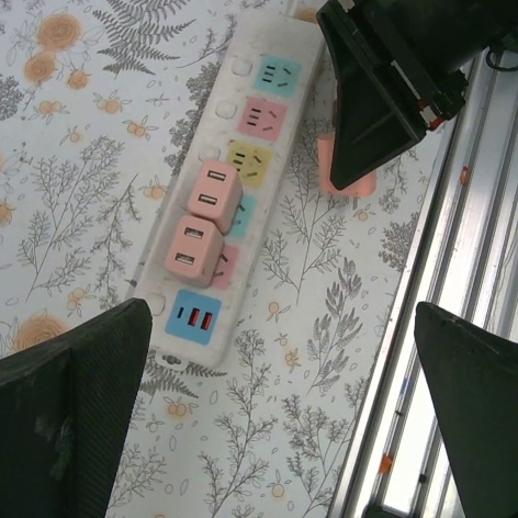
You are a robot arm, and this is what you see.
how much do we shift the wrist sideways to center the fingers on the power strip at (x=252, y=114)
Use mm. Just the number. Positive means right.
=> -24
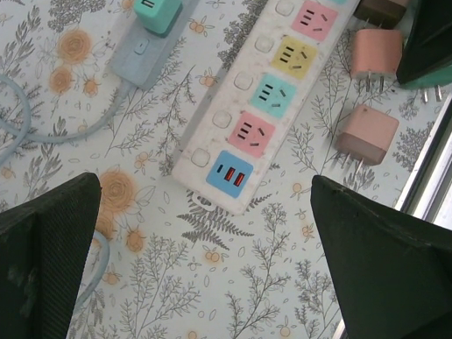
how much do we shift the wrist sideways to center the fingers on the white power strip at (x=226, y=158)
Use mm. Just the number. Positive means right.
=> 21
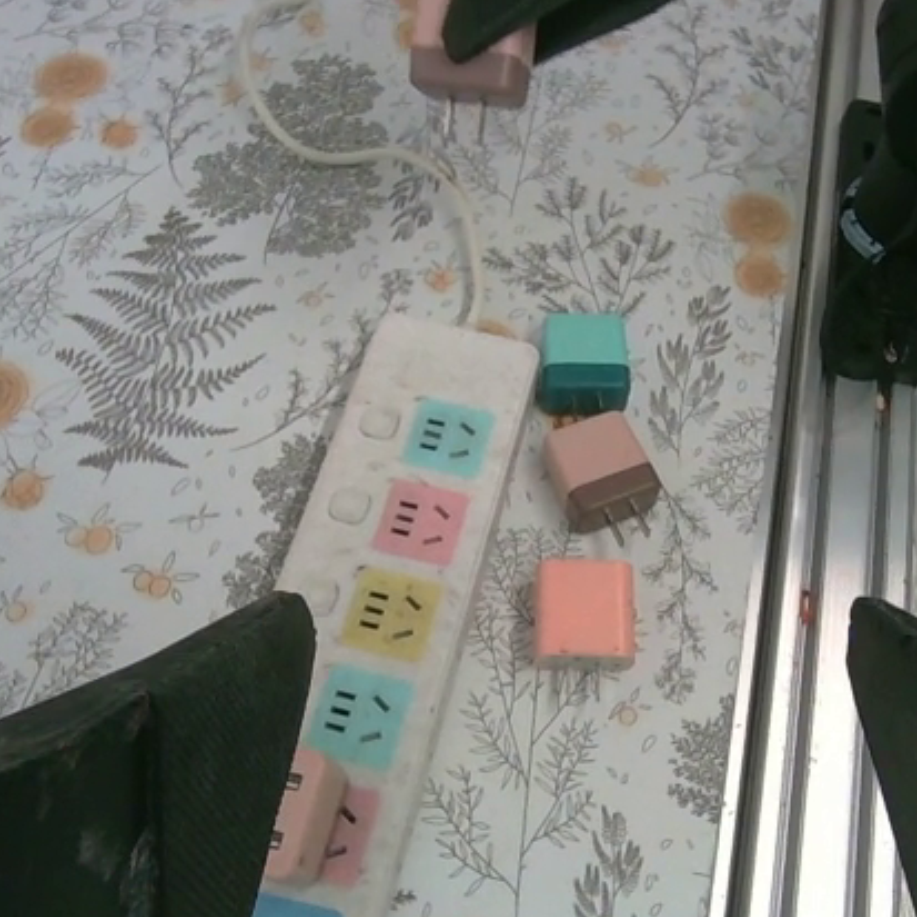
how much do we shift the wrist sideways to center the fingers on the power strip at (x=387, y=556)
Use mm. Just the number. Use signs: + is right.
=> -78
